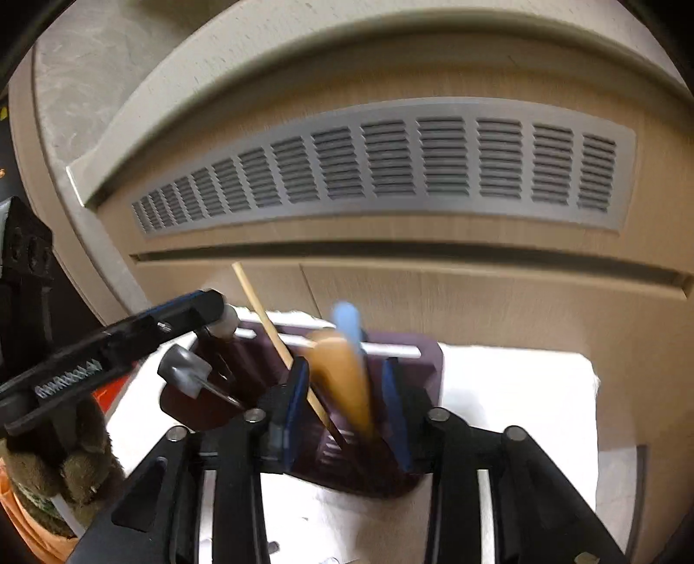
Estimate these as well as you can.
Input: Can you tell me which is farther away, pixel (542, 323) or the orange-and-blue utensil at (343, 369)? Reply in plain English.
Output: That would be pixel (542, 323).
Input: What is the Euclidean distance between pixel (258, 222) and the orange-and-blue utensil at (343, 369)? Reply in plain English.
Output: Somewhere around 6.7 inches.
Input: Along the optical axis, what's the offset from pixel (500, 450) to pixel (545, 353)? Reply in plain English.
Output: Pixel (545, 353) is 5.9 inches farther back.
